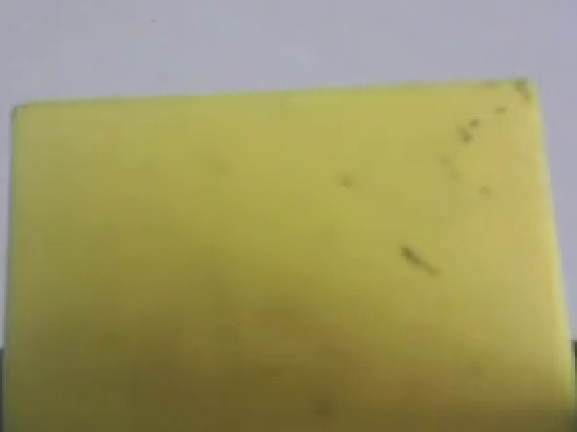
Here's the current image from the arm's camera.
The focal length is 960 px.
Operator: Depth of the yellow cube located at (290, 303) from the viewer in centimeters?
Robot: I'd say 9.8 centimetres.
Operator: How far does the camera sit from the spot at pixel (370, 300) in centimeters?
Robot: Approximately 9.8 centimetres.
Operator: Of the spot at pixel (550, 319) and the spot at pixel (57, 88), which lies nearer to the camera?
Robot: Pretty sure it's the spot at pixel (550, 319).
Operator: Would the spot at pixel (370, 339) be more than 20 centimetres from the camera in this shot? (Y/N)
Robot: N
